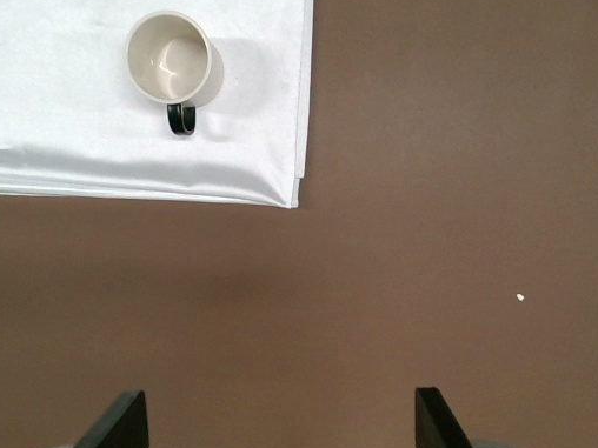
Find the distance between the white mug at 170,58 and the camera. about 57 centimeters
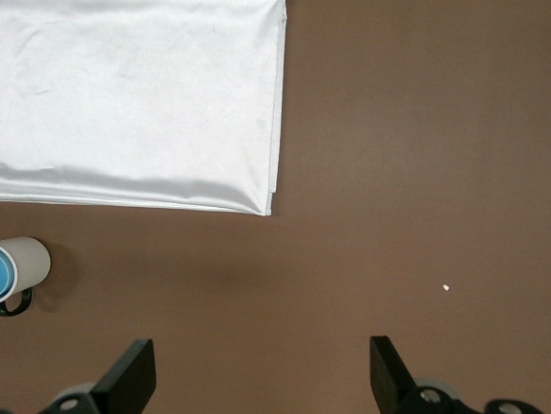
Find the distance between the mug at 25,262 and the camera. about 58 centimeters
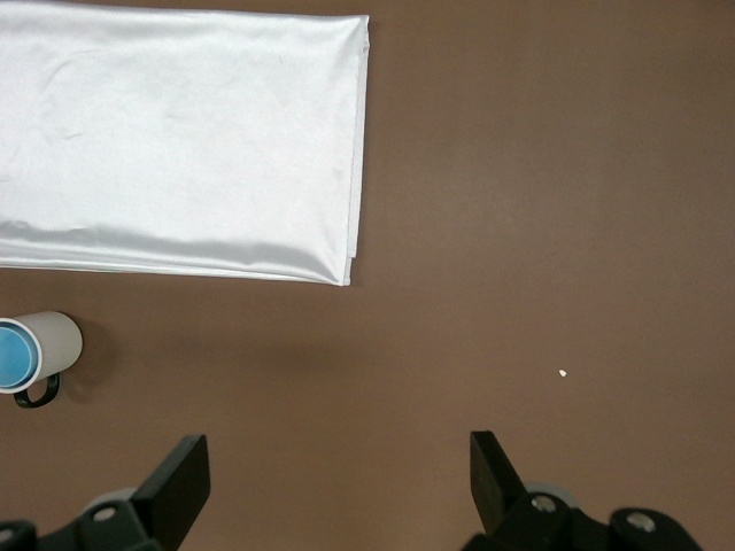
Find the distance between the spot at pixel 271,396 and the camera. about 62 centimeters
